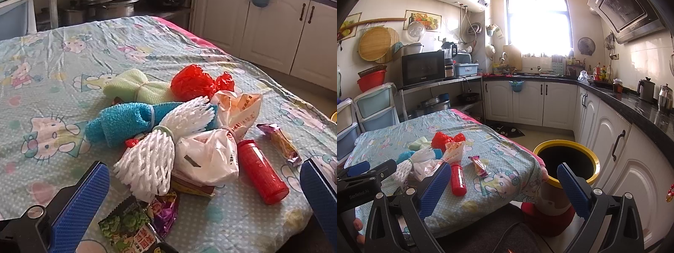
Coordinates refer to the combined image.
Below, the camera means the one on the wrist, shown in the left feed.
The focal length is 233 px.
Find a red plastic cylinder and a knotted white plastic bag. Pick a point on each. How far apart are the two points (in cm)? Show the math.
Red plastic cylinder: at (262, 170), depth ≈ 26.0 cm
Knotted white plastic bag: at (208, 155), depth ≈ 22.8 cm
Difference in the image plane ≈ 7.0 cm
Depth difference = 26.0 - 22.8 = 3.2 cm
Straight-line distance = √(difference in the image plane² + depth difference²) = √(7.0² + 3.2²) = 7.7 cm
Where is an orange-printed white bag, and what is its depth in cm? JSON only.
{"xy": [239, 108], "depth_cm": 32.3}
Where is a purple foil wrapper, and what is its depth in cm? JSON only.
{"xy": [166, 207], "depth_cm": 21.4}
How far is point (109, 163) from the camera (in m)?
0.264
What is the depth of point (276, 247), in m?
0.210
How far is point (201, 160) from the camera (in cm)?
22.8
